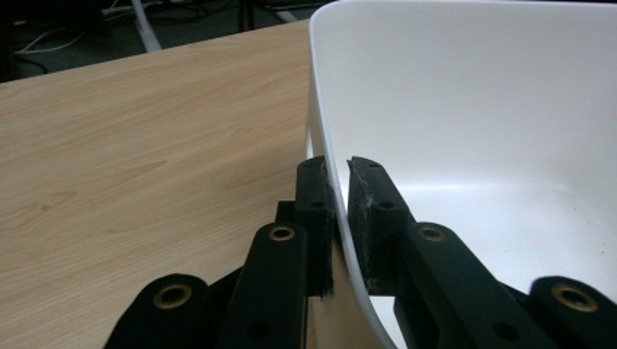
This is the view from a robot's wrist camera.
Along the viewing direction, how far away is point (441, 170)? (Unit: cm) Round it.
26 centimeters.

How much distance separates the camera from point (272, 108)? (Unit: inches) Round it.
13 inches.

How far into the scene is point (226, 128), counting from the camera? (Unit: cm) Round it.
31 centimeters.

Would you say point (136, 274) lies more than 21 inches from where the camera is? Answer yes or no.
No.

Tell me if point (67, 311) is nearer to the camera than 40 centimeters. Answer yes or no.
Yes.

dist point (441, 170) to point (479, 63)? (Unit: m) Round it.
0.09 meters.

